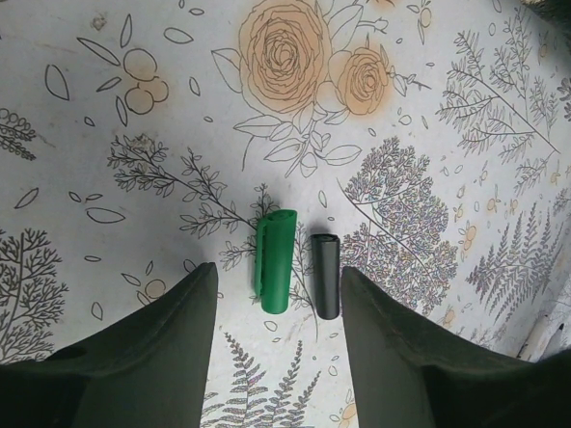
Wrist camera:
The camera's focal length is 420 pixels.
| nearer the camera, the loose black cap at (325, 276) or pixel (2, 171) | pixel (2, 171) |
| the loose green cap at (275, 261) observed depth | 157 millimeters |
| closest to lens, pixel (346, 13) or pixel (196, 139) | pixel (196, 139) |
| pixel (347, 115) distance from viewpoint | 170 millimeters |
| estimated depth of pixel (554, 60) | 260 millimeters |
